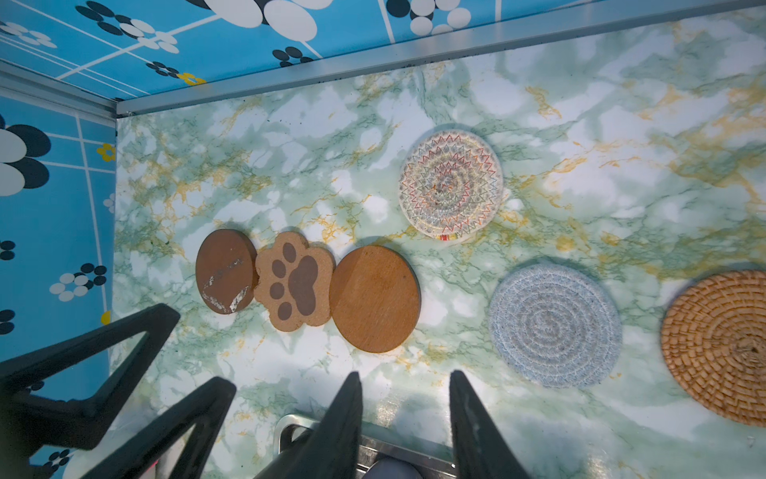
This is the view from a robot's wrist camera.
lateral move to align with the grey-blue coaster located at (554, 318) ... right by 138 mm
depth to the grey-blue coaster located at (554, 318) ... 239 mm
the brown disc located at (373, 286) depth estimate ... 291 mm
the brown disc located at (373, 286) left-right relation to gripper ... left
